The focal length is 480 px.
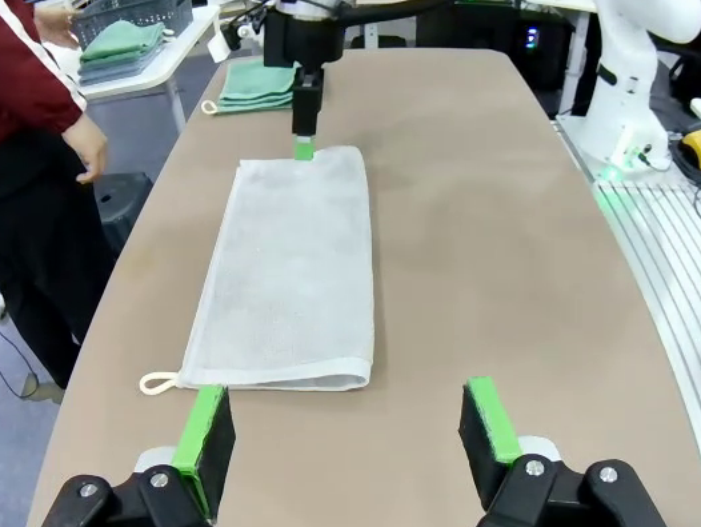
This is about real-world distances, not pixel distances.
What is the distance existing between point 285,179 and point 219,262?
0.526 ft

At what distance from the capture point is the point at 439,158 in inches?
25.39

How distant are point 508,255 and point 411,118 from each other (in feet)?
1.03

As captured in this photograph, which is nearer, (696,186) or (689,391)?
(689,391)

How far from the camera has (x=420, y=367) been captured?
0.42 metres

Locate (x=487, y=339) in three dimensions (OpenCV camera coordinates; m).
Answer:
(0.128, 0.071, 0.439)

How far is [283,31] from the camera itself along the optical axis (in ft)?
1.58

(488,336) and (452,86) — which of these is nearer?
(488,336)

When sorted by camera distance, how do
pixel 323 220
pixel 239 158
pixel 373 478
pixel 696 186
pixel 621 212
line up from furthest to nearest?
pixel 696 186 > pixel 621 212 > pixel 239 158 > pixel 323 220 > pixel 373 478

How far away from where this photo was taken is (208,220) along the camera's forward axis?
57.5 cm

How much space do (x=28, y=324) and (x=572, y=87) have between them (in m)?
2.28

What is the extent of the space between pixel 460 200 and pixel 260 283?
0.26 meters

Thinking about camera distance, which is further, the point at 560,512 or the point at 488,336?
the point at 488,336

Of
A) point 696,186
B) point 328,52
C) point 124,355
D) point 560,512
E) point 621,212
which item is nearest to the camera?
point 560,512

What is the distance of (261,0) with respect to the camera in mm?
479

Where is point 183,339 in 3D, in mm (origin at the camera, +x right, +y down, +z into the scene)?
(-164, 74, 452)

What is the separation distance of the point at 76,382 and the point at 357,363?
279mm

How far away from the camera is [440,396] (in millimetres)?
400

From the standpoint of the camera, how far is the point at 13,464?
3.895 feet

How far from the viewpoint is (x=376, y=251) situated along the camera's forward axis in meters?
0.53

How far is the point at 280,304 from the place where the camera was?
1.569 ft

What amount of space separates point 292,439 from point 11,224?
0.70 metres

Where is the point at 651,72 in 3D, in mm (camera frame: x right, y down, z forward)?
(553, -351, 722)
